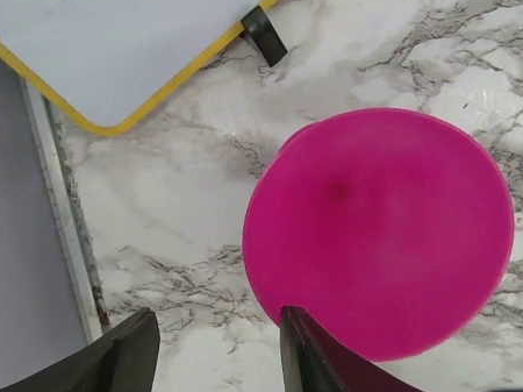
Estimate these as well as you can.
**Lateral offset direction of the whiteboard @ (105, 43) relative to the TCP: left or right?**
Confirmed: left.

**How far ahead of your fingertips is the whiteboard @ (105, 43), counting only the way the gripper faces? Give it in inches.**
Estimated 6.4in.

